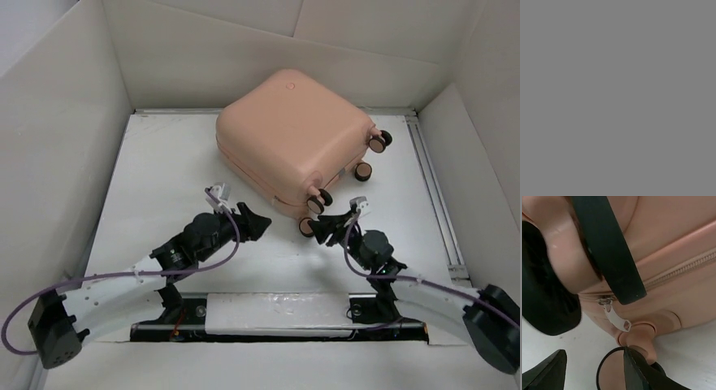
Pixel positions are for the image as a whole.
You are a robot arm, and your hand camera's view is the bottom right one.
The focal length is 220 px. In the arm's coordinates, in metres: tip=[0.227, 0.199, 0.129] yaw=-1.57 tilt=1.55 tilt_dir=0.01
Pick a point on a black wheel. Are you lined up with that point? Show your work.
Black wheel: at (535, 280)
Where the gripper would land if it went straight down: (594, 353)
Error right in the image ≈ 0.012 m, after correcting for the viewing angle (in raw pixels, the point is left of the landing spot)
Error up in the image ≈ -0.014 m, after correcting for the viewing angle (in raw pixels, the point is above the landing spot)
Image right, in the arm's axes = (cos(yaw), sin(yaw)) = (cos(-1.57), sin(-1.57)) = (0.001, -1.000)
Image up, in the arm's axes = (-sin(yaw), cos(yaw)) = (1.000, 0.001)
Move = error right × image right + error up × image up = 0.012 × (0.001, -1.000) + (-0.014) × (1.000, 0.001) = (-0.014, -0.012) m
Goal = tip + move = (0.227, 0.199) + (-0.014, -0.012) = (0.213, 0.187) m
Length of the move = √((-0.014)² + (-0.012)²) = 0.018 m
Lined up (within 0.02 m)? 0.018 < 0.02, so yes
